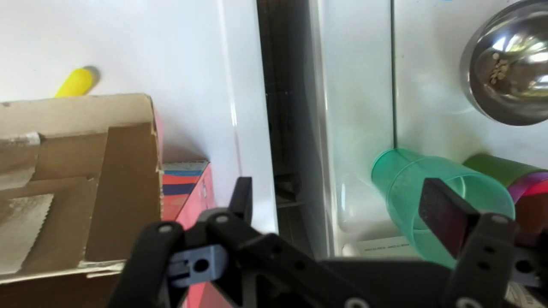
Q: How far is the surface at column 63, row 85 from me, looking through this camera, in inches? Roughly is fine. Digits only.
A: 13
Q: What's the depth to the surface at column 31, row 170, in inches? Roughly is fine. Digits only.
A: 8
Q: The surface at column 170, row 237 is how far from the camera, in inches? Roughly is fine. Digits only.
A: 4
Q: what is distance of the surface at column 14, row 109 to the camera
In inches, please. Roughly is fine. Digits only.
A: 7
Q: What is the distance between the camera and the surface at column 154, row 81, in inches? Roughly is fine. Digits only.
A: 14
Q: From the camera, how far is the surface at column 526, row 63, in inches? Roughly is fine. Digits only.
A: 13
